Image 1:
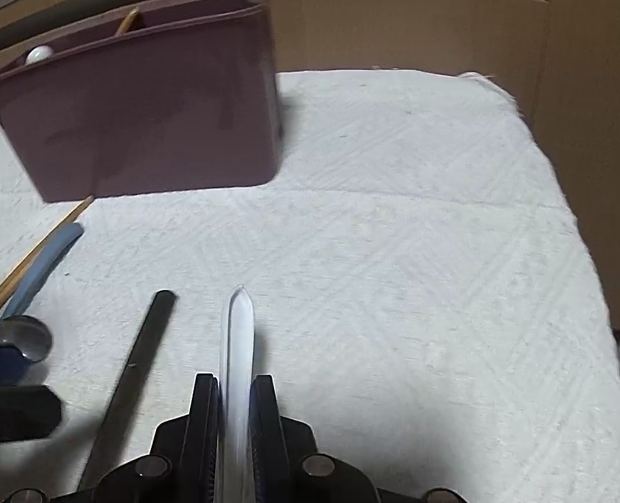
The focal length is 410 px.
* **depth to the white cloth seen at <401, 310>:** 17 cm
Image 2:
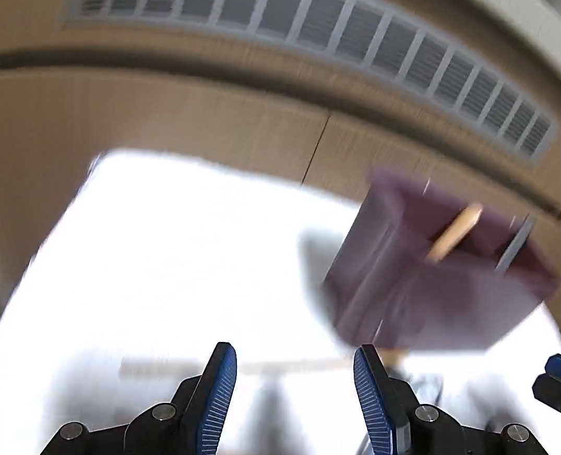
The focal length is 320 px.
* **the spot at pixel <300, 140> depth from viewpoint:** 33 cm
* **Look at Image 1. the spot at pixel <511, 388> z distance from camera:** 14 cm
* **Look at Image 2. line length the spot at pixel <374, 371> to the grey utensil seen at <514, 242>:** 25 cm
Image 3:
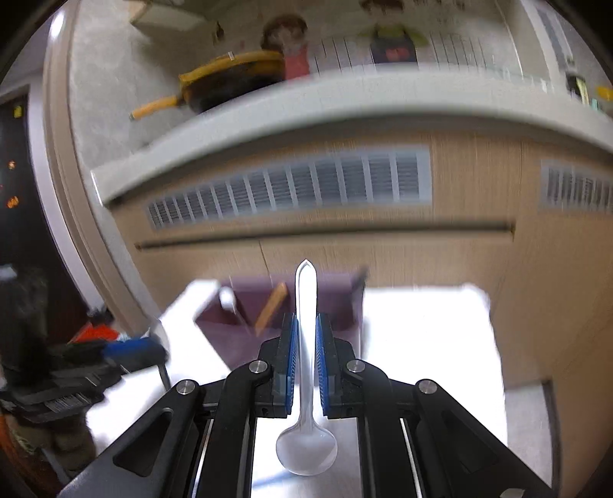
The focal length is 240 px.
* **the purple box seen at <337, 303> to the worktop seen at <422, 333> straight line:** 14 cm
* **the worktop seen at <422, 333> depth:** 28 cm
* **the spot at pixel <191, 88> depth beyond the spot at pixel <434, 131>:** 19 cm
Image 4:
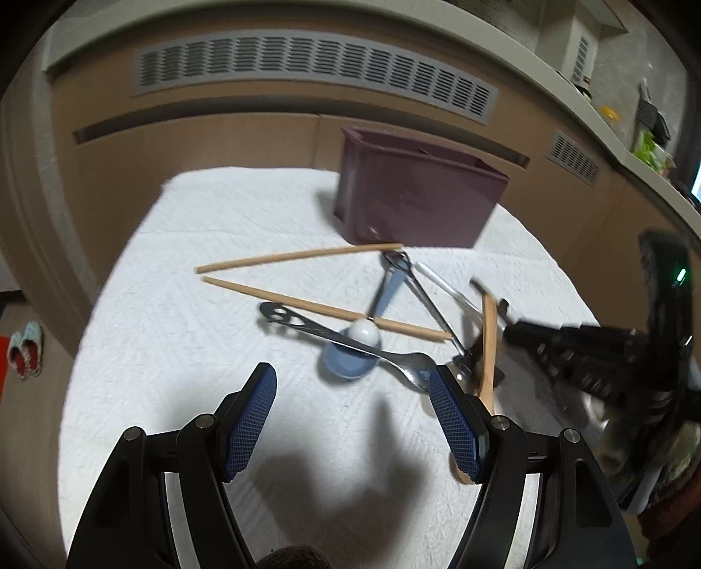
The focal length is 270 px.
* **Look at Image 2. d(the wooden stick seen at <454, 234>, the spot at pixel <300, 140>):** 19 cm
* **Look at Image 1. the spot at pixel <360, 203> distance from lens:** 22 cm
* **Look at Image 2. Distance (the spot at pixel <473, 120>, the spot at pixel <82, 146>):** 45 cm
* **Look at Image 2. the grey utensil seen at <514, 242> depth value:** 24 cm
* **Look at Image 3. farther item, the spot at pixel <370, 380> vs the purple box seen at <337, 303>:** the purple box seen at <337, 303>
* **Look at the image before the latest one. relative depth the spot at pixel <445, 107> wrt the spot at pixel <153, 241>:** -32 cm
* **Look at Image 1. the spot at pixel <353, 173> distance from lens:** 24 cm
